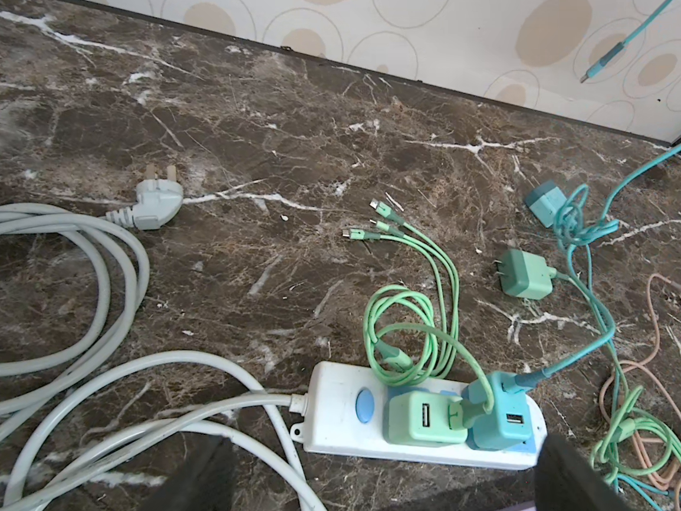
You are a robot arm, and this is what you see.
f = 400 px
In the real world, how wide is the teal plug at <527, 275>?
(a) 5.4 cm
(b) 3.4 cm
a
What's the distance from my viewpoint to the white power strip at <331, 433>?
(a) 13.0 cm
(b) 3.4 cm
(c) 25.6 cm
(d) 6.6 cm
c
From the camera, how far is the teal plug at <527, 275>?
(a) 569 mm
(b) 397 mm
b
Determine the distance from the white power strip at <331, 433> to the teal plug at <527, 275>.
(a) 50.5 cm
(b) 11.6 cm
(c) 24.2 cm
c
